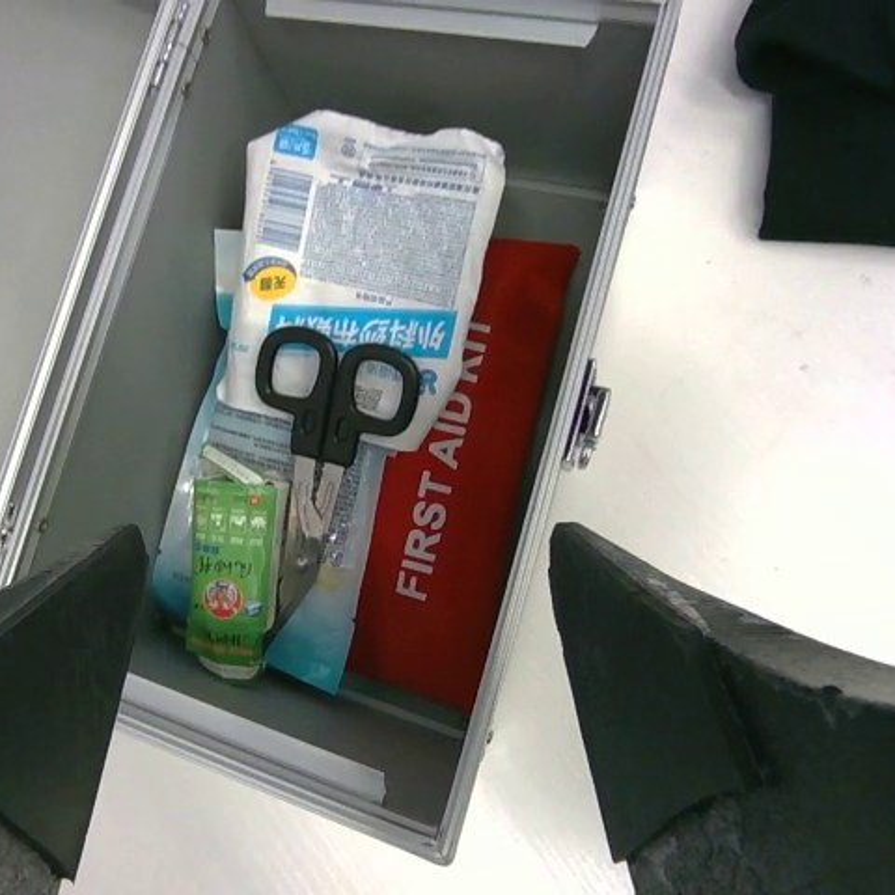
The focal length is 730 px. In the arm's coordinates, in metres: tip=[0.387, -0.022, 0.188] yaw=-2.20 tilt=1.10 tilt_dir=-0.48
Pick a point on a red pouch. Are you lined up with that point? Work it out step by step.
Red pouch: at (437, 569)
Spot straight below the gripper: (447, 563)
Offset right in the picture ≈ -0.004 m
Offset up in the picture ≈ -0.003 m
Picture right, in the arm's axes = (cos(yaw), sin(yaw)) = (cos(-2.20), sin(-2.20)) = (-0.589, -0.808)
Picture up, in the arm's axes = (-sin(yaw), cos(yaw)) = (0.808, -0.589)
Move = offset right × picture right + offset up × picture up = -0.004 × (-0.589, -0.808) + (-0.003) × (0.808, -0.589) = (0.000, 0.005) m
New position = tip + move = (0.387, -0.022) + (0.000, 0.005) = (0.387, -0.017) m
Distance to move = √(0.000² + 0.005²) = 0.005 m
Lined up (within 0.02 m)? 0.005 < 0.02, so yes
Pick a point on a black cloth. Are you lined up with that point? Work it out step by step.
Black cloth: at (847, 66)
Spot straight below the gripper: (447, 563)
Offset right in the picture ≈ 0.161 m
Offset up in the picture ≈ 0.185 m
Picture right, in the arm's axes = (cos(yaw), sin(yaw)) = (cos(-2.20), sin(-2.20)) = (-0.589, -0.808)
Picture up, in the arm's axes = (-sin(yaw), cos(yaw)) = (0.808, -0.589)
Move = offset right × picture right + offset up × picture up = 0.161 × (-0.589, -0.808) + 0.185 × (0.808, -0.589) = (0.055, -0.239) m
New position = tip + move = (0.387, -0.022) + (0.055, -0.239) = (0.442, -0.261) m
Distance to move = √(0.055² + (-0.239)²) = 0.245 m
Lined up (within 0.02 m)? 0.245 ≥ 0.02, so no
